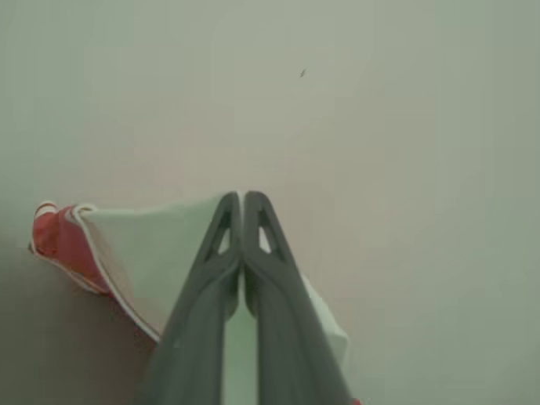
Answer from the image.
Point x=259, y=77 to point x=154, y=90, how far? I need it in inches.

~4.4 inches

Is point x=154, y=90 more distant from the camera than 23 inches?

No

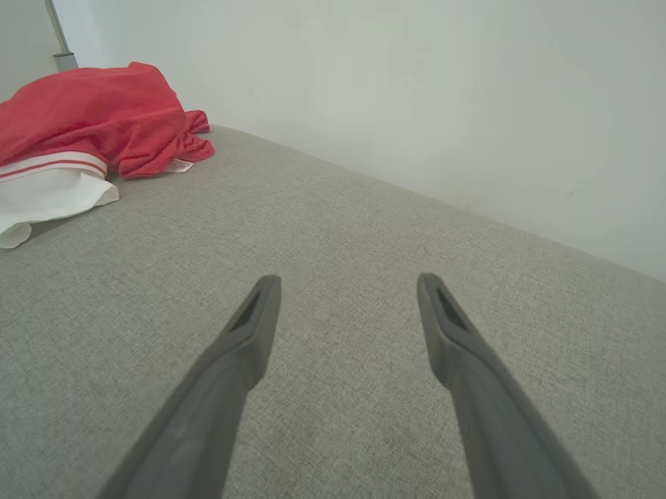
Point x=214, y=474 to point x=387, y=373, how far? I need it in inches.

~5.4 inches

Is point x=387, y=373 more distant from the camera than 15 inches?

No

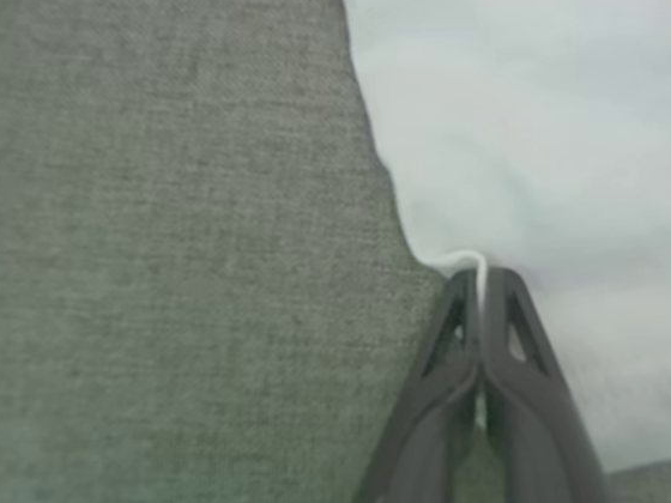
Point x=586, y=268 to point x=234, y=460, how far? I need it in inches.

~2.6 inches

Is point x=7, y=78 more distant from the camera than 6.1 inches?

No

